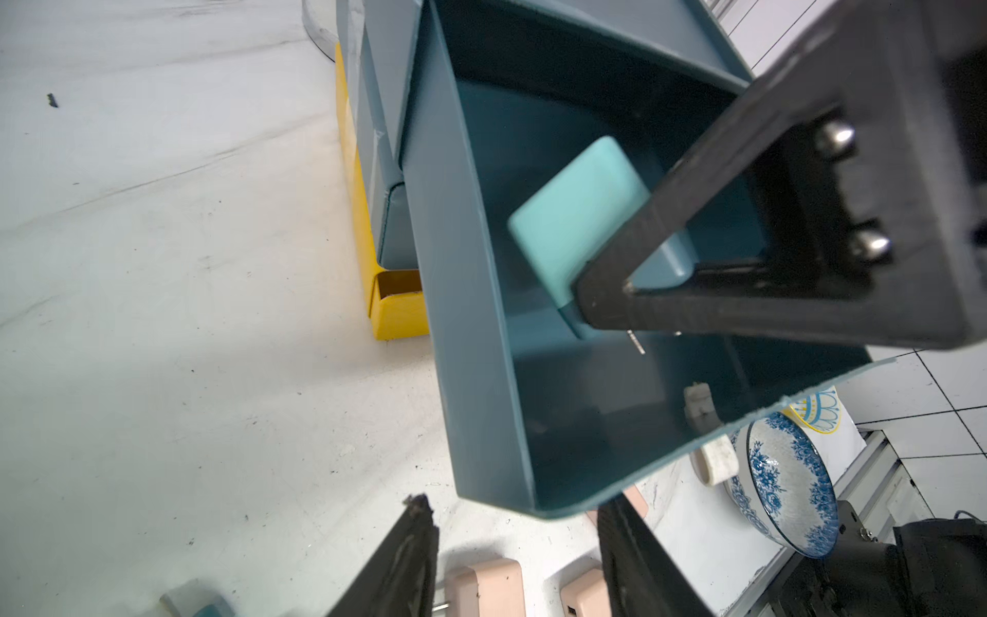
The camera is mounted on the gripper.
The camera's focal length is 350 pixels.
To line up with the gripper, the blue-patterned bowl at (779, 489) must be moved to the left in this image.
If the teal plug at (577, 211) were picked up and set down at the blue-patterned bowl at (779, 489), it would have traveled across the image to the right.
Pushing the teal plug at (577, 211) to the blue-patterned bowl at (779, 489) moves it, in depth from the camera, farther
